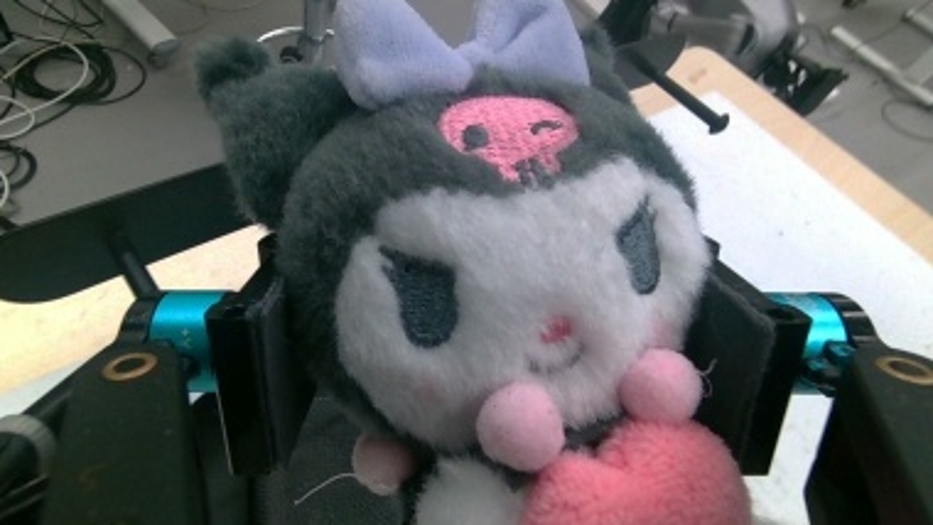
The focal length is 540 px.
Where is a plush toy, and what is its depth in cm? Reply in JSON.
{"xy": [465, 182], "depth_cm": 7.2}
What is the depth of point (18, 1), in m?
1.403
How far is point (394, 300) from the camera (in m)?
0.072
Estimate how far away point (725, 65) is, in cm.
64.6
